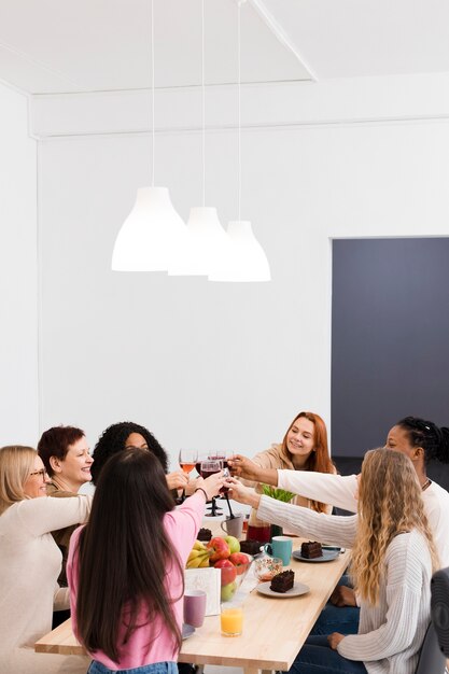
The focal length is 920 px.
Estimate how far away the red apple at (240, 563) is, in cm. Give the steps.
Edges: (233, 553), (243, 573)
Real span: about 7.0 cm
Span in pixels = sqrt((243 - 233)^2 + (573 - 553)^2) = 22 px
Distance from the camera = focal length * real span / span in pixels = 920 * 7.0 / 22 = 292.7 cm
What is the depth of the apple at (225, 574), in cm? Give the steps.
Edges: (222, 559), (231, 583)
Real span: about 7.6 cm
Span in pixels = sqrt((231 - 222)^2 + (583 - 559)^2) = 26 px
Distance from the camera = focal length * real span / span in pixels = 920 * 7.6 / 26 = 268.9 cm
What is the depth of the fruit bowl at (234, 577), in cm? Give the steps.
Edges: (246, 553), (221, 603)
Real span: about 16.7 cm
Span in pixels = sqrt((246 - 221)^2 + (603 - 553)^2) = 56 px
Distance from the camera = focal length * real span / span in pixels = 920 * 16.7 / 56 = 274.4 cm
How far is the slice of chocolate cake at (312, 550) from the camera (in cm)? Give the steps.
Edges: (300, 550), (322, 550)
Real span: about 7.9 cm
Span in pixels = 322 - 300 = 22 px
Distance from the camera = focal length * real span / span in pixels = 920 * 7.9 / 22 = 330.4 cm
